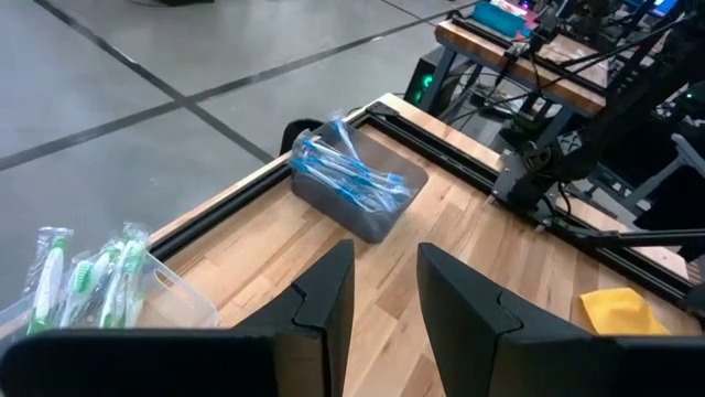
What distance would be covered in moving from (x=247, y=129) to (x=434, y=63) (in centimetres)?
124.4

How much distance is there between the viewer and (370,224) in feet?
1.76

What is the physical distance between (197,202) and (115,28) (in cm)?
180.8

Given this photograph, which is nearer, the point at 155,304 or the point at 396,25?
the point at 155,304

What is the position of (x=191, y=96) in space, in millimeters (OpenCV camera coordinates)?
(-1006, -645, 2181)

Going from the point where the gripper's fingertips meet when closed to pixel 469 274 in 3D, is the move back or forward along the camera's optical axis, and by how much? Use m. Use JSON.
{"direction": "back", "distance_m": 0.027}

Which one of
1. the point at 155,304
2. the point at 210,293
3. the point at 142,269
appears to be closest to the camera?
the point at 142,269

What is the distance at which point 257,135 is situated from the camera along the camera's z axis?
208.8cm

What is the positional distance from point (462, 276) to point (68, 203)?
178.9 centimetres

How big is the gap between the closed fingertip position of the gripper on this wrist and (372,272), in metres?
0.42

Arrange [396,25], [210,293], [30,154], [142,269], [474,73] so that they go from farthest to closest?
1. [396,25]
2. [474,73]
3. [30,154]
4. [210,293]
5. [142,269]

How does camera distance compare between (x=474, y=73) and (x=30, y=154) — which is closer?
(x=30, y=154)

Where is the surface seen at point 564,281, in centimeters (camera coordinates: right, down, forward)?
(36.8, 14.1, 62.1)

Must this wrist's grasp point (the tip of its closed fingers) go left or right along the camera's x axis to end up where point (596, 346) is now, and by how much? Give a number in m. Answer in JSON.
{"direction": "right", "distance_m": 0.016}

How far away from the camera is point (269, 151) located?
2012mm

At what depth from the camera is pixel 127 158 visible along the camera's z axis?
1.69m

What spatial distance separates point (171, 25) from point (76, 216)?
2008mm

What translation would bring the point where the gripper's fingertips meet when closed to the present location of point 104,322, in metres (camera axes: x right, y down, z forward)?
(-0.229, 0.086, 0.198)

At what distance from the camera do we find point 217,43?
109.41 inches

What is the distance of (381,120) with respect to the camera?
79.9 centimetres

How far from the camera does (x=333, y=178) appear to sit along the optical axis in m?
0.54

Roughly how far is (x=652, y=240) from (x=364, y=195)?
20.64 inches

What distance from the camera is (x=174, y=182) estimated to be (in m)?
1.66

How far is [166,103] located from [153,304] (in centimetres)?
200.7

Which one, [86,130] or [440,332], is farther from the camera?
[86,130]

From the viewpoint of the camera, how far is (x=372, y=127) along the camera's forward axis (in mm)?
799

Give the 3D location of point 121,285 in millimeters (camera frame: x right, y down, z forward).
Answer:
(-216, 77, 328)
